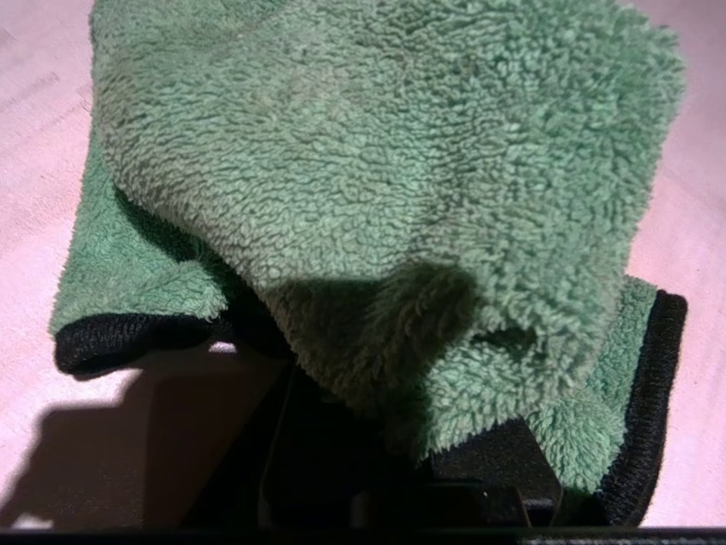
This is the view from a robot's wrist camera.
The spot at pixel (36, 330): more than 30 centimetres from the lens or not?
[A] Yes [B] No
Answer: B
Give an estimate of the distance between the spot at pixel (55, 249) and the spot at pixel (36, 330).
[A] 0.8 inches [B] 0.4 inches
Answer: A
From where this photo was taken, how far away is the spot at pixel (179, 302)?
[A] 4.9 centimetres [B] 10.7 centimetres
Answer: B
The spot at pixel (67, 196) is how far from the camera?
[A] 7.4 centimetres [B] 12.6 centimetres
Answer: B
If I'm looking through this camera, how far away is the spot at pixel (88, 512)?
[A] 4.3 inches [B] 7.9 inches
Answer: A
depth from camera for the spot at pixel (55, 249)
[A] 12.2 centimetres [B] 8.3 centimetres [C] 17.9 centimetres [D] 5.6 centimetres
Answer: A
